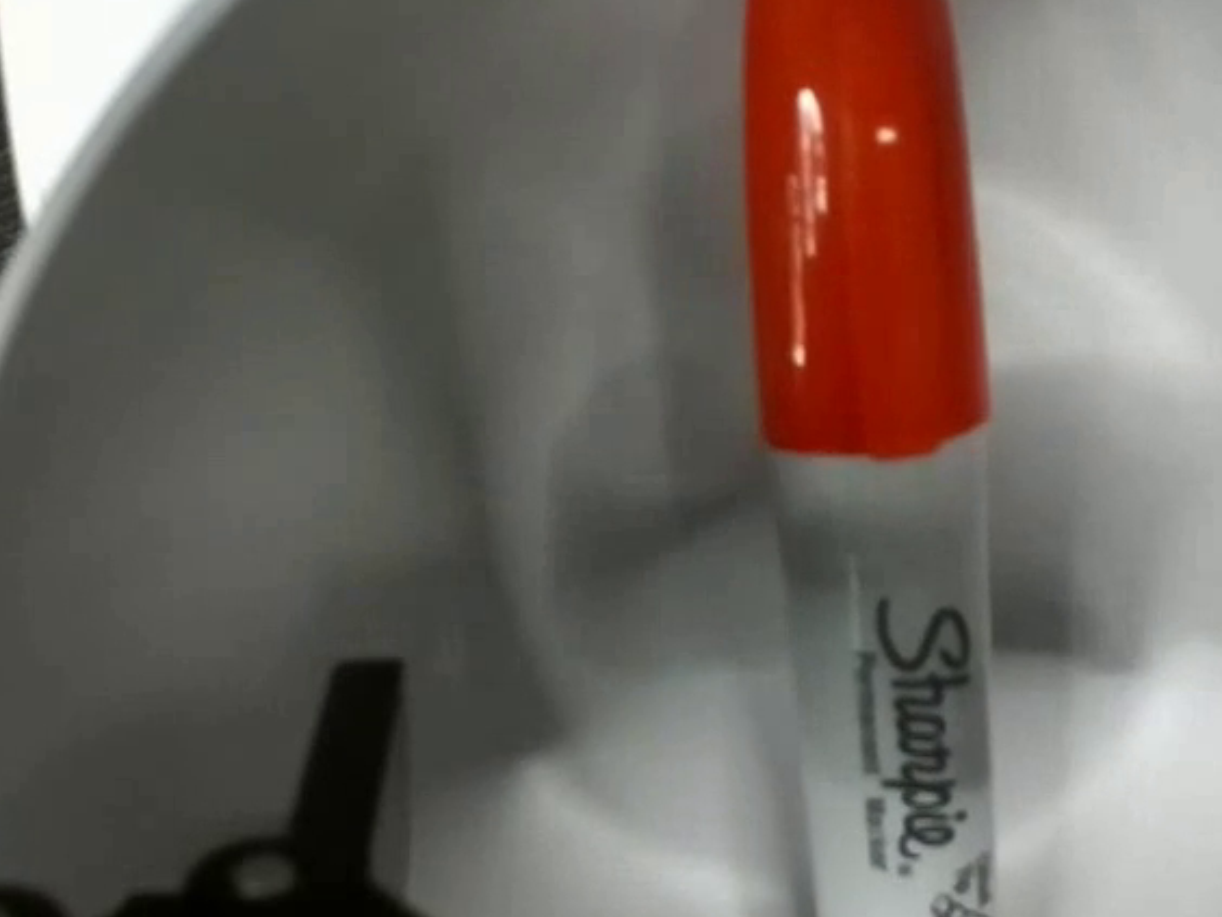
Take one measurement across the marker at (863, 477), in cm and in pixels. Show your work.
Physical size ≈ 2.0 cm
Opposite edges: (774, 484), (985, 468)
Apparent size = √((985 − 774)² + (484 − 468)²) = 212 px
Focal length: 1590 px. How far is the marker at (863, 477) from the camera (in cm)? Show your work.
Depth = focal length × physical size / apparent size = 1590 × 2.0 / 212 = 15.0 cm
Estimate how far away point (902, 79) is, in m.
0.141
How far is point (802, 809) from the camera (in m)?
0.191
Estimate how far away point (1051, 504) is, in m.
0.184
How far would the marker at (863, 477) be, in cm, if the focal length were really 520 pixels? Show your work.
Depth = focal length × physical size / apparent size = 520 × 2.0 / 212 = 4.9 cm
